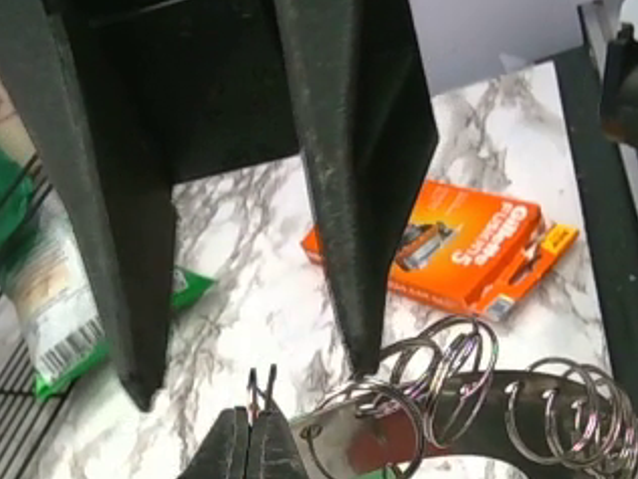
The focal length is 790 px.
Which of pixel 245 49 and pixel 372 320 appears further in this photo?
pixel 245 49

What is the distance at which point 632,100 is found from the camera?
477mm

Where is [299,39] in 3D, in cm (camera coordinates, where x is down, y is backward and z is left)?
(-3.8, -15.5, 0.4)

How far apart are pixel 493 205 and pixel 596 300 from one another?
0.11 m

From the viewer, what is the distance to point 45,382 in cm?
64.4

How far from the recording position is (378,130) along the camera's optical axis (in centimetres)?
17.5

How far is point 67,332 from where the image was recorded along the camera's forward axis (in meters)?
0.65

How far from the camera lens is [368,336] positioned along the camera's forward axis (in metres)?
0.15

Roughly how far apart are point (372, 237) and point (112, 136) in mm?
63

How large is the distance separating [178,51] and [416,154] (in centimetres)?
6.3

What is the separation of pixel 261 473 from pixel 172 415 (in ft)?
1.78

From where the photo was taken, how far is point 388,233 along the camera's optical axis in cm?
17.1

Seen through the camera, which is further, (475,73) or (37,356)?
(475,73)

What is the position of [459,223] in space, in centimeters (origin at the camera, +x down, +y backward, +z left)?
(-1.1, -61.8, -10.7)

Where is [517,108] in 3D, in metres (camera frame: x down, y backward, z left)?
(-0.115, -0.728, -0.176)

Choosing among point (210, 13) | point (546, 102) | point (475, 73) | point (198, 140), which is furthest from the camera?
point (475, 73)

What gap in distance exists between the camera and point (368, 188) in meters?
0.16

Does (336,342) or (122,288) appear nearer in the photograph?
(122,288)

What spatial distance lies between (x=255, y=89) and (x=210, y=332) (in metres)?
0.50

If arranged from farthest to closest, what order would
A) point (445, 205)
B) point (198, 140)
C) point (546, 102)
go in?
point (546, 102)
point (445, 205)
point (198, 140)

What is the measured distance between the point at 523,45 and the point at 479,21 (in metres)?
0.05

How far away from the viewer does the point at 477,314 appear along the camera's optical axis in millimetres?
558

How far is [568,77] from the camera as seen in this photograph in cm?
73.5
